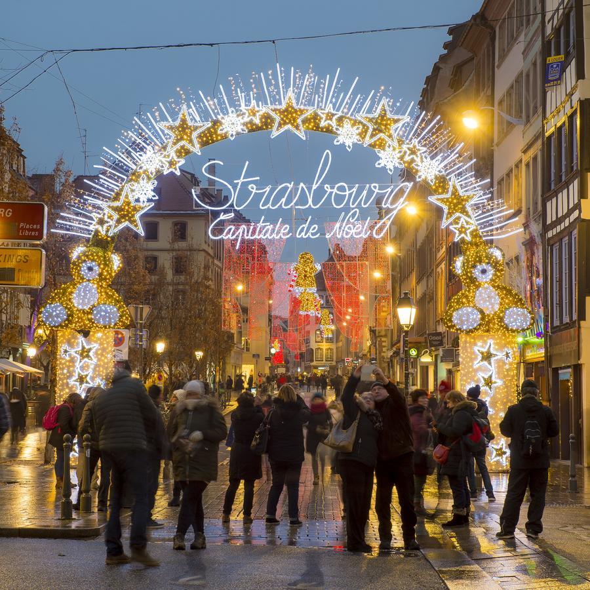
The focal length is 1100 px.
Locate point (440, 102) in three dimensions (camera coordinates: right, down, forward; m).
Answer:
(6.34, -8.40, 48.03)

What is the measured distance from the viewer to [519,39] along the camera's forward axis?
111 feet

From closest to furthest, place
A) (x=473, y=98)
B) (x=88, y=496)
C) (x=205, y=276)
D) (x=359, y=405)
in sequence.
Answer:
1. (x=359, y=405)
2. (x=88, y=496)
3. (x=473, y=98)
4. (x=205, y=276)

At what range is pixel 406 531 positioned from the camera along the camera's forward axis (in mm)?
11914

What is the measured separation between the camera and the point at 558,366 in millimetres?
28234

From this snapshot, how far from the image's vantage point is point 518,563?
10883mm

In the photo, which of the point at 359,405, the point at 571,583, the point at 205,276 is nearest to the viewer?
the point at 571,583

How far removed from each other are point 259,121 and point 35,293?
31.2 metres

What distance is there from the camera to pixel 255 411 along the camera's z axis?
15195 mm

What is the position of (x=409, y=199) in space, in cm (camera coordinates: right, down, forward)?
(690, -576, 6638)

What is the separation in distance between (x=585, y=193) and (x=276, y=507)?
14.1 meters

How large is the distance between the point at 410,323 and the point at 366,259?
43400 mm

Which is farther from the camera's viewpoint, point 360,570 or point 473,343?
point 473,343

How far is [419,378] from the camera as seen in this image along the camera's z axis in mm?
63375

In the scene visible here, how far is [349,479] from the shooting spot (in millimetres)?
11672

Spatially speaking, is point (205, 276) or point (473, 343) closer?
point (473, 343)

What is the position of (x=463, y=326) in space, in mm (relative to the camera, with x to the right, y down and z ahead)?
(3464, 642, 22656)

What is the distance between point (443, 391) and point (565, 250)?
891 cm

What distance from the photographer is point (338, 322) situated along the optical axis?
75.7m

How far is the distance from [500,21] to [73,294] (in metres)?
20.7

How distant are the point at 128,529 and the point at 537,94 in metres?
21.3

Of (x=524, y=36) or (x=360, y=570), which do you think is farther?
(x=524, y=36)

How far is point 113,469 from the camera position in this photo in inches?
429
